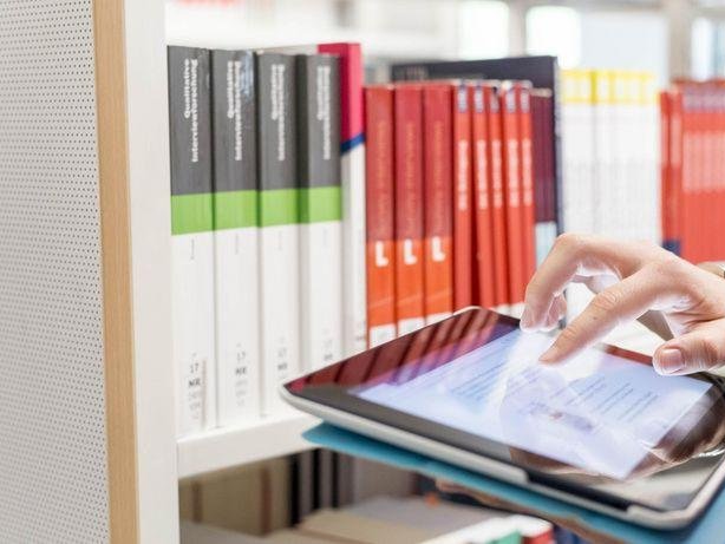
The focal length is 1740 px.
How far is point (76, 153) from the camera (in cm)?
102.0
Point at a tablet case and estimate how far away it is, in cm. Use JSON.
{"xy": [700, 531], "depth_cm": 81.9}
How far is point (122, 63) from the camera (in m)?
0.990
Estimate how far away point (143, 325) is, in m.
1.011
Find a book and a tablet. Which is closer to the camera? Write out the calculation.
Book: at (193, 237), depth ~ 110.2 cm
Tablet: at (544, 414), depth ~ 89.4 cm
Comparison: 89.4 < 110.2
Answer: tablet
